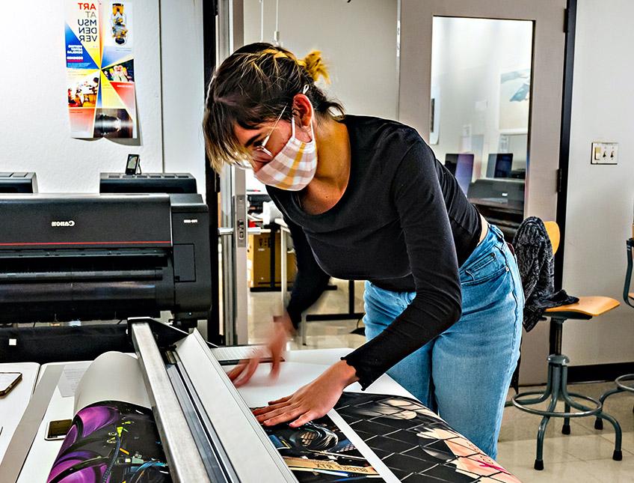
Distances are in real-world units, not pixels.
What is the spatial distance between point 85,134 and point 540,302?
6.70 ft

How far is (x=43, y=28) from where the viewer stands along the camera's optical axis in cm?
250

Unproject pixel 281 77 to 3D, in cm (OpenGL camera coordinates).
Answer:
(-6, 28, -110)

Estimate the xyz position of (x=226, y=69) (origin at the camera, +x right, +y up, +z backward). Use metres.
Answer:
(-0.15, 0.29, -1.09)

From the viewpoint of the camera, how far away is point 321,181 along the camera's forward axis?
1.26 meters

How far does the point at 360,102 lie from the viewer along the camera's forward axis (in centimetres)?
676

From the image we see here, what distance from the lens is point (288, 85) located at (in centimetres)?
112

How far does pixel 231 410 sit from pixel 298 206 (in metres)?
0.49

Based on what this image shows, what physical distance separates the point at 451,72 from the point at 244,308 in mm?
1654

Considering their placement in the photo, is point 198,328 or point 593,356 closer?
point 198,328

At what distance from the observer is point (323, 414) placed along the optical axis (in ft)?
3.26

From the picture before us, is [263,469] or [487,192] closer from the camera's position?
[263,469]

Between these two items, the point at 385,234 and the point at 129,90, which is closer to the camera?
the point at 385,234

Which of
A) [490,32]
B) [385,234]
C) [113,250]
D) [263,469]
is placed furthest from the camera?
[490,32]

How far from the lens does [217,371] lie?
1.08 meters

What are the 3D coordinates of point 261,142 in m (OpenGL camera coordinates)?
(-0.10, 0.17, -1.14)

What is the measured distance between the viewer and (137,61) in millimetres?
2564

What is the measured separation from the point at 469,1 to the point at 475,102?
0.50 m

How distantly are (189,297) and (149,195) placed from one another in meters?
0.31

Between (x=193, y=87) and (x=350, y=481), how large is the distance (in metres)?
2.10

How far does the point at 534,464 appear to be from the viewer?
2.62 m

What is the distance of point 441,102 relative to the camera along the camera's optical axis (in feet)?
10.9

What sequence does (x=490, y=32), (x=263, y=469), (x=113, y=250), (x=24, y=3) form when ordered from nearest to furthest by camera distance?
(x=263, y=469)
(x=113, y=250)
(x=24, y=3)
(x=490, y=32)
